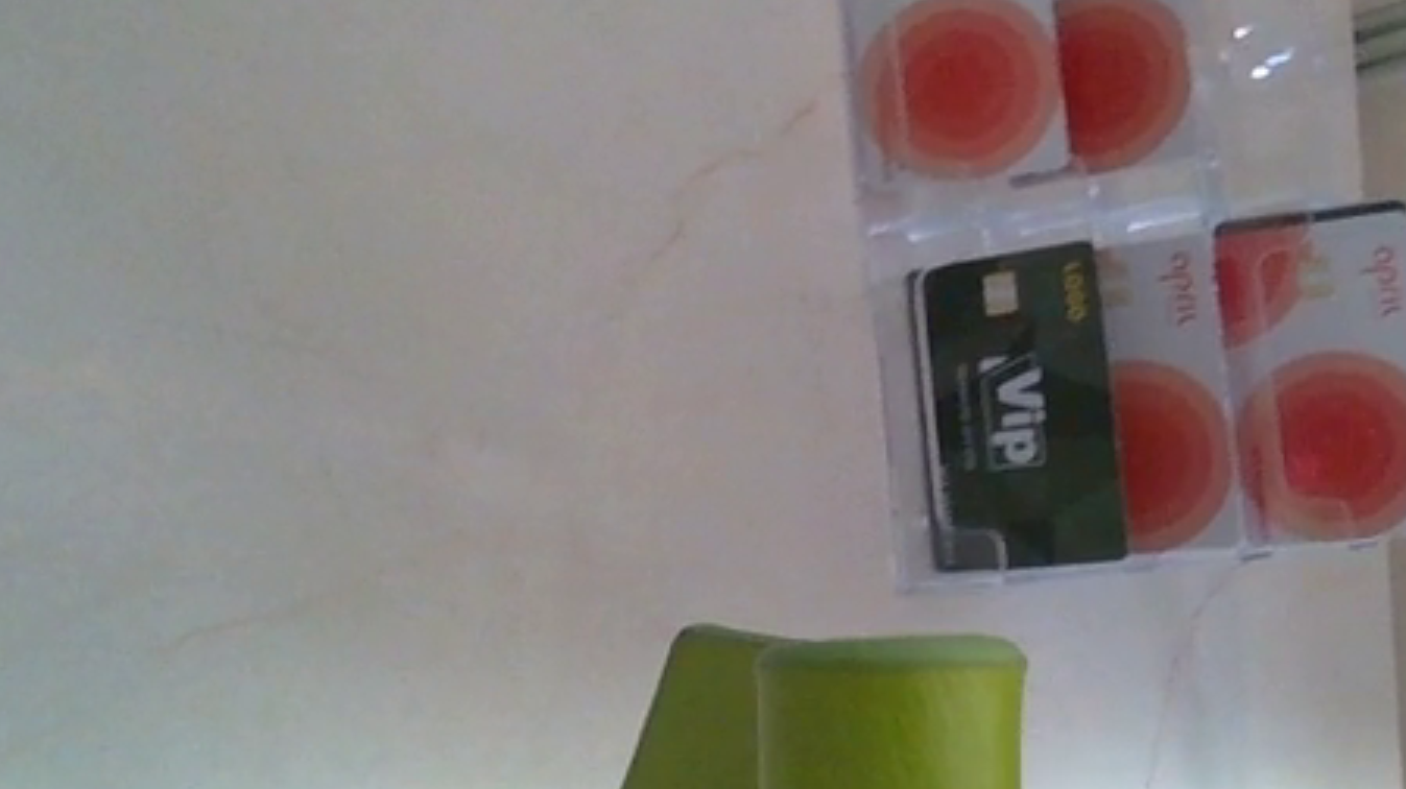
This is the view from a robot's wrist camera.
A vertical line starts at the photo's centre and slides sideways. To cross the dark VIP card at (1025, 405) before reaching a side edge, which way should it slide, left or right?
right
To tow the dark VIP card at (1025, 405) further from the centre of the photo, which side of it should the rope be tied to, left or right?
right
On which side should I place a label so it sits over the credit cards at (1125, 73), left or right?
right
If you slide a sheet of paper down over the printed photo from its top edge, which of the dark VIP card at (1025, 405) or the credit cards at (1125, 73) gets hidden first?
the credit cards
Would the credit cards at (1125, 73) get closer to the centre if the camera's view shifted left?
no
